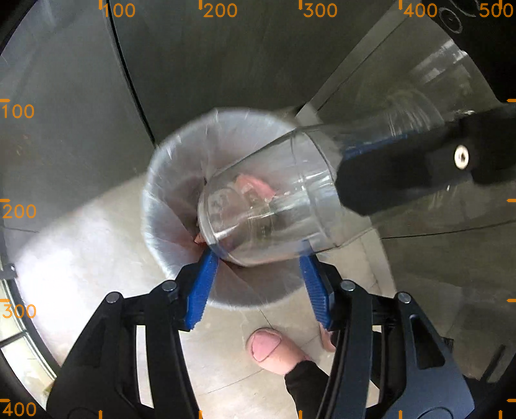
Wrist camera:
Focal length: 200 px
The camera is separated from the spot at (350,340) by 4.8 centimeters.
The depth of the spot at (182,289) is 7.6 centimeters.
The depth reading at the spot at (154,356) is 3.6 centimeters.
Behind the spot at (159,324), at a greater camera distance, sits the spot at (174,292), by 2.1 centimeters.
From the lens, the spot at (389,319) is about 6.0 centimeters away.
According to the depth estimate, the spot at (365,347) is 4.4 centimeters from the camera.
